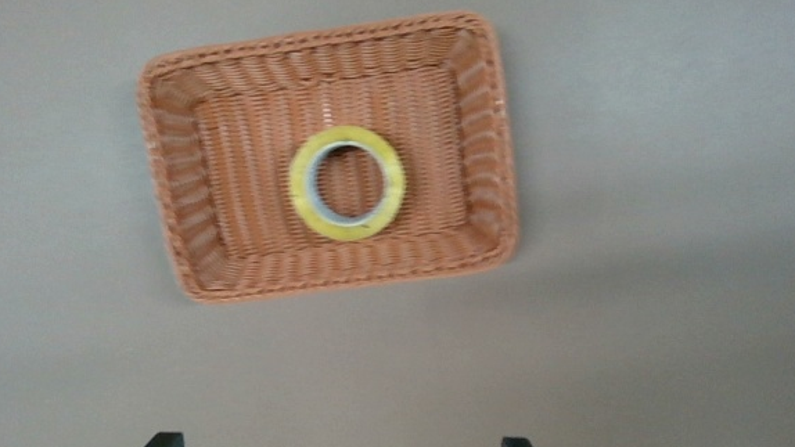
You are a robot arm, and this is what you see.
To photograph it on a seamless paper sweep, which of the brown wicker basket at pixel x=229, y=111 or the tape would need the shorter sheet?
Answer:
The tape.
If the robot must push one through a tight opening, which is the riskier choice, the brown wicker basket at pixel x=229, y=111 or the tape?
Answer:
The brown wicker basket.
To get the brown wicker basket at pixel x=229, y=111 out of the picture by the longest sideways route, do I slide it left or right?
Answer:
Right.
